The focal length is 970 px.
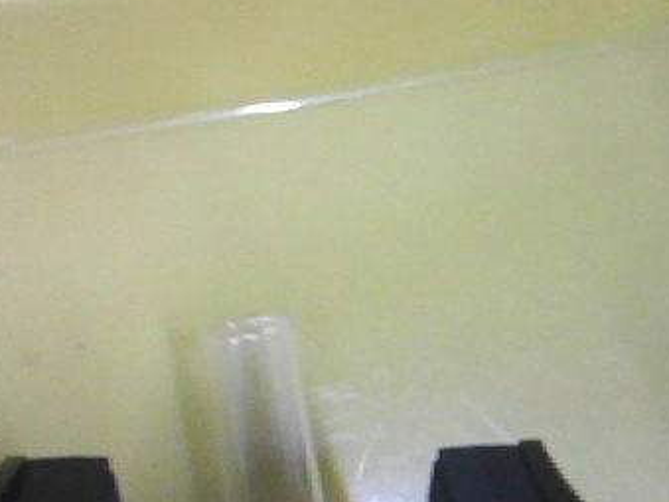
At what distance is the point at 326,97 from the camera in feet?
0.620

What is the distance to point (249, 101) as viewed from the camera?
0.602ft

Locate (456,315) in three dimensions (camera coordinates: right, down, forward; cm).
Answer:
(2.3, 1.2, 18.2)

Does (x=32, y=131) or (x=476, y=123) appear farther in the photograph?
(x=476, y=123)

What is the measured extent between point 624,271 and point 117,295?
0.097m

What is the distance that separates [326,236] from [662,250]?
0.067 meters

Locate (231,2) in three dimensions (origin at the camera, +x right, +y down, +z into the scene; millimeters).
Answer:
(-17, -41, 160)

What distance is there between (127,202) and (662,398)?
10.5 cm

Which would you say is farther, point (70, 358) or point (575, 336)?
point (575, 336)

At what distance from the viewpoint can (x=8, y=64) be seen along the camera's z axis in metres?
0.155

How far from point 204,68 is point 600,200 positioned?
3.24 inches

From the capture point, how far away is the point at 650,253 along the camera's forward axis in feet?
0.642

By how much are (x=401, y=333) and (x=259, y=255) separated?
29 mm

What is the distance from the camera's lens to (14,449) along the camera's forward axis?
158 millimetres

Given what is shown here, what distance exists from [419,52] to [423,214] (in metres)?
0.031

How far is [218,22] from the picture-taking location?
0.536 ft

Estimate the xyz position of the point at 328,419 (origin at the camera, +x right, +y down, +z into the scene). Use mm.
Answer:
(-1, 30, 170)

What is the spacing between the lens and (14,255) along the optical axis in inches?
6.53

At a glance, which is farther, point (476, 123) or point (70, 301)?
point (476, 123)

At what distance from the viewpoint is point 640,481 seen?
0.180m

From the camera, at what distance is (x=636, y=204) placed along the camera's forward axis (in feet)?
0.650
